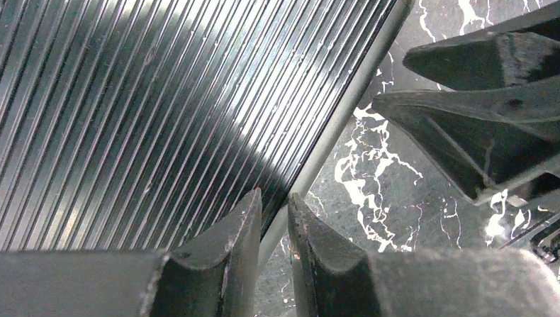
> farther from camera: the spot at pixel (288, 270) or the spot at pixel (478, 233)?
The spot at pixel (478, 233), by depth.
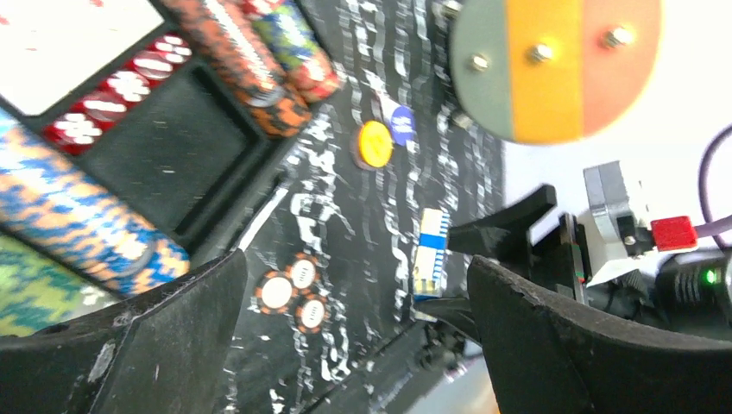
> farther from camera: the spot at pixel (541, 215) or the spot at pixel (35, 266)?
The spot at pixel (541, 215), by depth.
